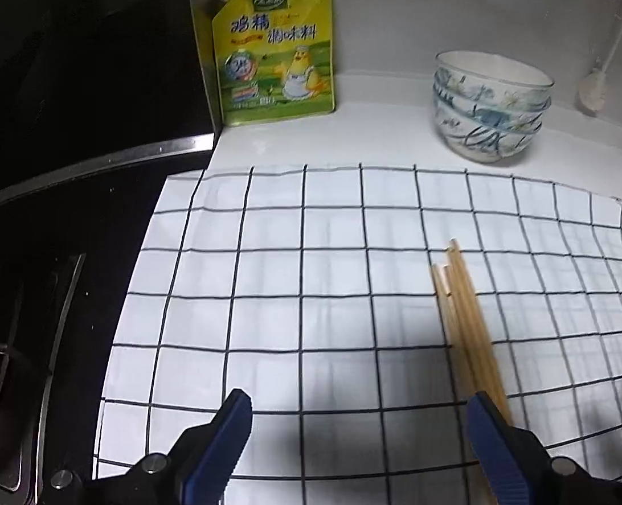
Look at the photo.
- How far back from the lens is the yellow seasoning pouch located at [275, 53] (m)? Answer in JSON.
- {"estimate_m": 0.328}
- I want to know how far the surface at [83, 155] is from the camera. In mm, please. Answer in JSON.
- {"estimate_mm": 346}
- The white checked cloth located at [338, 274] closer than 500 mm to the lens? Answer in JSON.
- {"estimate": true}
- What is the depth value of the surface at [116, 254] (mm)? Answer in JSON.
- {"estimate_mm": 270}
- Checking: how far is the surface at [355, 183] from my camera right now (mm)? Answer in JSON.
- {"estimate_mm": 281}
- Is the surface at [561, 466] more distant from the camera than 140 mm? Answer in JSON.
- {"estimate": false}
